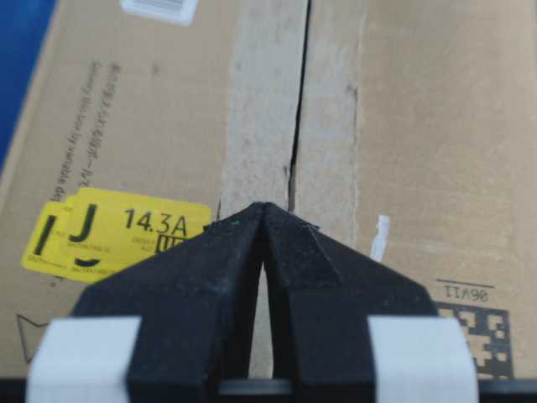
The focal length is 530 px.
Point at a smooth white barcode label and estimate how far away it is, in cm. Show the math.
Location: (176, 12)
Endpoints: (126, 12), (195, 12)
Size in pixels = 195 - 126 = 69 px
Physical size ≈ 2.9 cm
Distance from the camera = focal length × physical size / size in pixels = 530 × 2.9 / 69 = 22.3 cm
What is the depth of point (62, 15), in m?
0.22
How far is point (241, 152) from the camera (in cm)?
20.1
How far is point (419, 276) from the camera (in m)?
0.19
